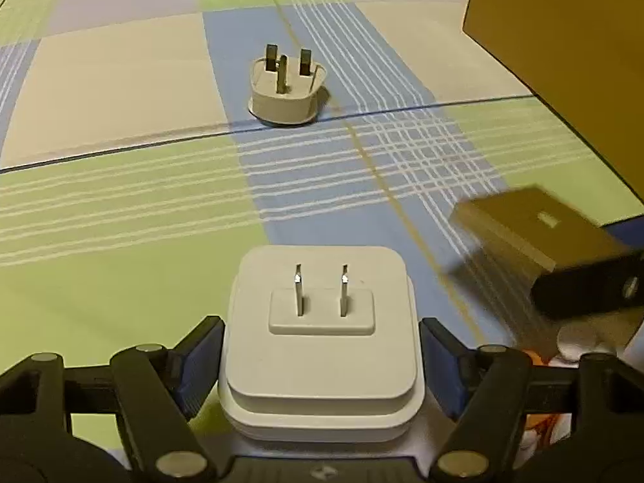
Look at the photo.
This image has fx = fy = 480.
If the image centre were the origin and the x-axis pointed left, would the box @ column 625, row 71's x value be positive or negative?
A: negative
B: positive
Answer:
A
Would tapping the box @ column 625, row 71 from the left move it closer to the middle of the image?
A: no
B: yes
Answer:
A
